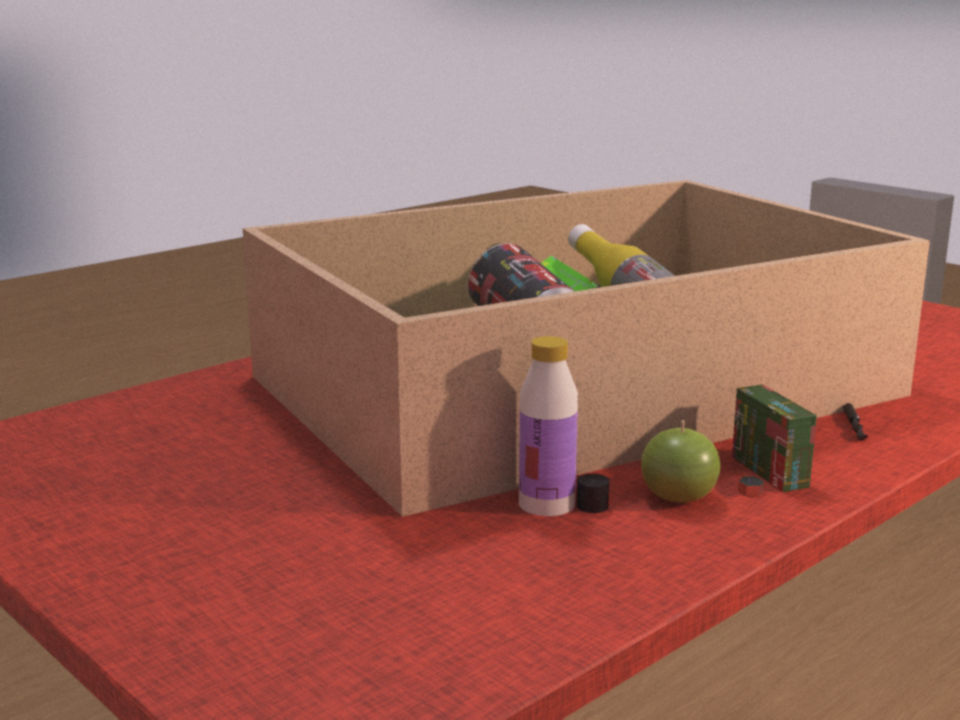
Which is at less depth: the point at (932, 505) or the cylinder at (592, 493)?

cylinder at (592, 493)

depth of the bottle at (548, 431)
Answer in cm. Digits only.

96.4

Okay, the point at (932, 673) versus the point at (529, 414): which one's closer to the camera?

point at (529, 414)

